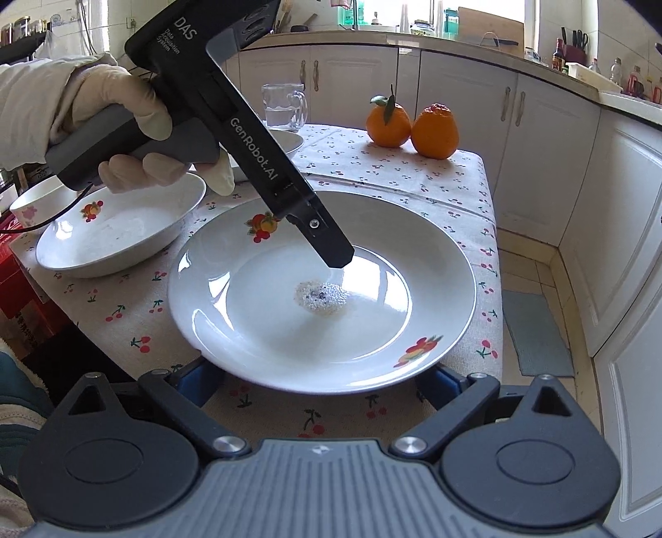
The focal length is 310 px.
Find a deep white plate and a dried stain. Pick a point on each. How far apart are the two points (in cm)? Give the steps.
Deep white plate: pixel (120, 223), depth ≈ 26.3 cm
Dried stain: pixel (320, 296), depth ≈ 18.9 cm
Difference in the image plane ≈ 21.7 cm
Depth difference = 26.3 − 18.9 = 7.4 cm
Total distance = √(difference in the image plane² + depth difference²) = √(21.7² + 7.4²) = 22.9 cm
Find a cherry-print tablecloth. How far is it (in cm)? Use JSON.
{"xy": [124, 306], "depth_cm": 18.3}
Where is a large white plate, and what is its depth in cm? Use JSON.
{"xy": [372, 323], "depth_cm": 17.1}
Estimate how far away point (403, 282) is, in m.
0.20
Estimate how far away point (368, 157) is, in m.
0.42
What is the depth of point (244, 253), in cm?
21.5
